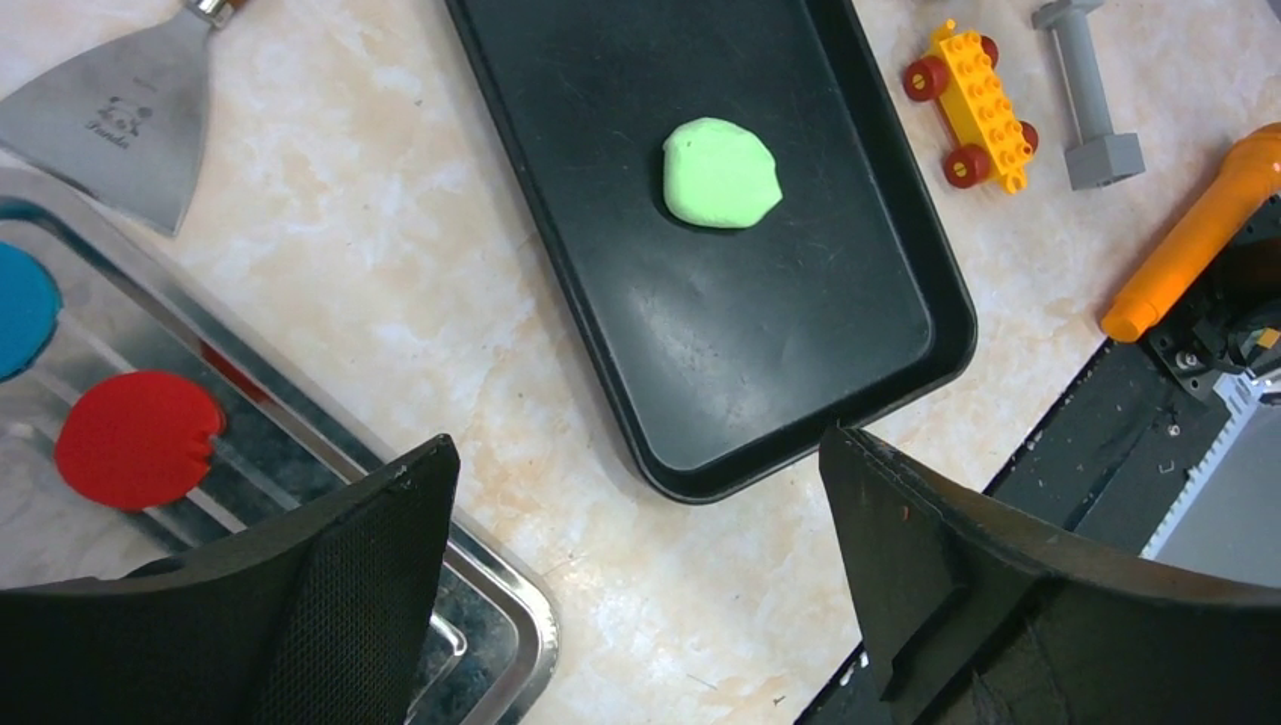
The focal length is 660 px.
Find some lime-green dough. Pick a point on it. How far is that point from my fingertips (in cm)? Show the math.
Where the fingertips would meet: at (651, 447), depth ≈ 14.9 cm
Lime-green dough: at (722, 192), depth ≈ 36.8 cm
Forward = object depth - fingertip depth = 36.8 - 14.9 = 21.9 cm
Right of the fingertips ≈ 4.0 cm
Down from the fingertips ≈ -11.5 cm
Total distance = sqrt(forward^2 + right^2 + down^2) = sqrt(21.9^2 + 4.0^2 + (-11.5)^2) = 25.1 cm
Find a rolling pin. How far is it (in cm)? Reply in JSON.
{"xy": [1247, 182], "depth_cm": 48.2}
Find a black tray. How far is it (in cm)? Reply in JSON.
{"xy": [771, 331], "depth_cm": 39.2}
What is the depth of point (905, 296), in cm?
42.4
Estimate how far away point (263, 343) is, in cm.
31.3
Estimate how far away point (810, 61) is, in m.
0.42
